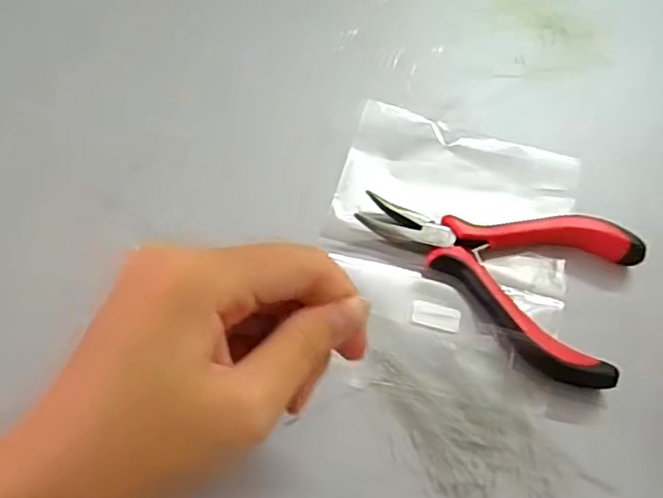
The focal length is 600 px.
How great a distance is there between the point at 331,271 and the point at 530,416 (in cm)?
11.2

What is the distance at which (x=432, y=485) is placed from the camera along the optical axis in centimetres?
22.7

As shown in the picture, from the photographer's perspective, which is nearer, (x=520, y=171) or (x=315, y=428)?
(x=315, y=428)

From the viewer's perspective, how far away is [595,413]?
243 mm

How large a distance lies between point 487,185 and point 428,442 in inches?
4.96

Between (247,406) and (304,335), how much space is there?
31 mm

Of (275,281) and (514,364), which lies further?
(514,364)

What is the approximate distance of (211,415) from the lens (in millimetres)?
151

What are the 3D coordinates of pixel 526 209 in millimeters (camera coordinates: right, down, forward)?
(90, -18, 285)

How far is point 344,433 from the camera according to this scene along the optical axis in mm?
234

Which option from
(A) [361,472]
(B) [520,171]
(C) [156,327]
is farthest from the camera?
(B) [520,171]

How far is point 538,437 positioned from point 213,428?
5.59 inches

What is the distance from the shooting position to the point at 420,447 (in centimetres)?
23.2

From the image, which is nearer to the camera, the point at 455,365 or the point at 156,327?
the point at 156,327

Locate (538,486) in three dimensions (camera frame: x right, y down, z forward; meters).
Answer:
(0.078, 0.090, 0.231)

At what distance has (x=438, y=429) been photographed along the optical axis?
0.234 meters

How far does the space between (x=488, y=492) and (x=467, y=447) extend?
0.017 m

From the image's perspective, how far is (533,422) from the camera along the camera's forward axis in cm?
24.0

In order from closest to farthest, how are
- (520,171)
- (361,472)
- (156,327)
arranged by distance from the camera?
1. (156,327)
2. (361,472)
3. (520,171)

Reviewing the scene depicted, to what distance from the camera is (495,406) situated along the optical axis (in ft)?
0.792

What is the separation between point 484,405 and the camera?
0.790 ft

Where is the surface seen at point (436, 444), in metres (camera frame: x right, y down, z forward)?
(0.040, 0.075, 0.232)

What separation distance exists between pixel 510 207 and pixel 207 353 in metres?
0.178
